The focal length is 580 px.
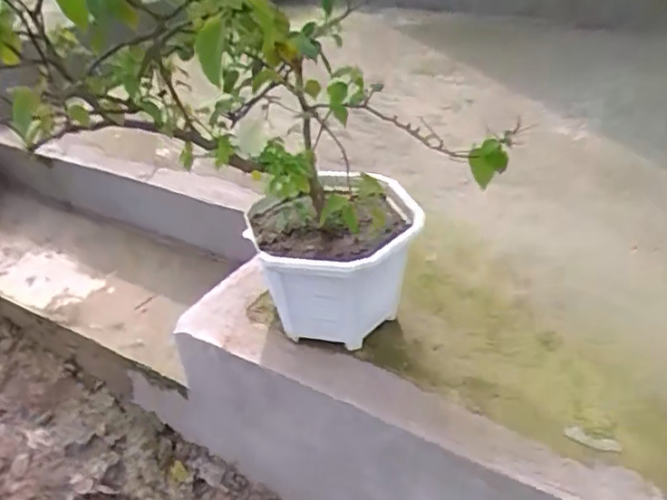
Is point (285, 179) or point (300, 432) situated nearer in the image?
point (285, 179)

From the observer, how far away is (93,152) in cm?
160.6

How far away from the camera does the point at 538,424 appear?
35.77 inches

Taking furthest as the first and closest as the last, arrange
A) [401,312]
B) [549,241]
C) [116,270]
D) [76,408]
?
1. [116,270]
2. [76,408]
3. [549,241]
4. [401,312]

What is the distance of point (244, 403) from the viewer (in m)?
1.136

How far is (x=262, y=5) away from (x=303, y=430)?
0.793 metres

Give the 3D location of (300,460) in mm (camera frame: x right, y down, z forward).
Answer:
(-65, 415, 1146)

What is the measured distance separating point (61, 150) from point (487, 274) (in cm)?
121.7

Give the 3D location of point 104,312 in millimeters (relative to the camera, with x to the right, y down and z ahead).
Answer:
(-561, 154, 1426)

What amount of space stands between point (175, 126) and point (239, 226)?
0.739 metres

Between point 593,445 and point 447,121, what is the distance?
130.6 cm

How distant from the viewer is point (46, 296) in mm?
1463

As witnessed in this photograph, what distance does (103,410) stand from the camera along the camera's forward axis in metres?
1.368

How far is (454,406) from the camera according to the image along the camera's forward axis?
941mm

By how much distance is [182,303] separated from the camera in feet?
4.695

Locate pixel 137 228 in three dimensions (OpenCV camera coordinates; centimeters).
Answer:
(-54.0, -5.9, 160.1)

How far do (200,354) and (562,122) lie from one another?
107.3cm

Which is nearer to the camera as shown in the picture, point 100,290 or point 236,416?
point 236,416

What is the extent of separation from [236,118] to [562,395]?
0.657 meters

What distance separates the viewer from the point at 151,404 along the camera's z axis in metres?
1.332

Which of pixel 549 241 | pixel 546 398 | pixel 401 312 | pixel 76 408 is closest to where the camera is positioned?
pixel 546 398

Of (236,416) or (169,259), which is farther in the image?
(169,259)

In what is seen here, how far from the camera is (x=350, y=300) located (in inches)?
35.88
